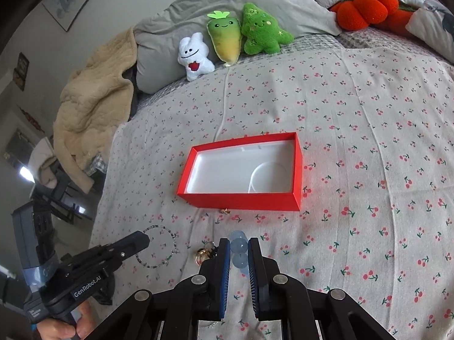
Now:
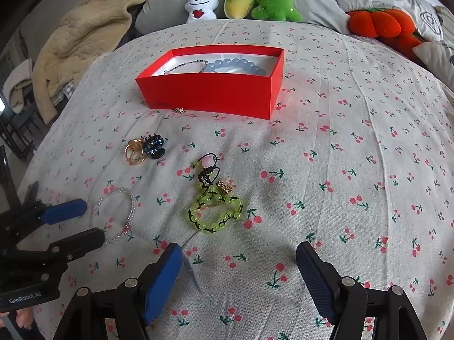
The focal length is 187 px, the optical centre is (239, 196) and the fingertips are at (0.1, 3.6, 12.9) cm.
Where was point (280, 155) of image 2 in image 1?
[311, 254]
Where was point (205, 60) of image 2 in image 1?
[228, 155]
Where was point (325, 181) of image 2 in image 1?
[345, 266]
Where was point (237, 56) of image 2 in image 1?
[255, 146]
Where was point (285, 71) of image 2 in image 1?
[302, 142]
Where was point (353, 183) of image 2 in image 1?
[367, 260]
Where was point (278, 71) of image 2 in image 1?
[298, 167]
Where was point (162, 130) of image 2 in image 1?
[218, 236]
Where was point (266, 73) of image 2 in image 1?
[288, 175]
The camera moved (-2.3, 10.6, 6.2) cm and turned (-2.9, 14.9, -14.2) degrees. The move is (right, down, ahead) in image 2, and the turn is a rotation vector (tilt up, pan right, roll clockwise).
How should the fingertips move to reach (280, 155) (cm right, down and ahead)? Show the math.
Match in image 1: (311, 254)
Lens distortion: too large to triangulate
Estimated depth ≈ 16.1 cm
Right of the camera = (x − centre x) × depth ÷ focal length = (280 − 239) × 16.1 ÷ 187 = 3.5 cm
Down from the camera = (y − centre y) × depth ÷ focal length = (155 − 196) × 16.1 ÷ 187 = -3.5 cm
From the fingertips = (right, down, depth) − fingertips = (3.5, -3.5, 16.1) − (0.1, 3.6, 12.9) = (3.4, -7.1, 3.2) cm
Is that point where the fingertips would close? no
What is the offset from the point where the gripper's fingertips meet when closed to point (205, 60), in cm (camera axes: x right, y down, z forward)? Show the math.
Match in image 1: (228, 155)
Lens distortion: too large to triangulate
Estimated depth ≈ 21.0 cm
Right of the camera ≈ -4.8 cm
Down from the camera ≈ -19.4 cm
From the fingertips = (right, down, depth) − fingertips = (-4.8, -19.4, 21.0) − (0.1, 3.6, 12.9) = (-4.9, -23.0, 8.1) cm
Is that point where the fingertips would close? no
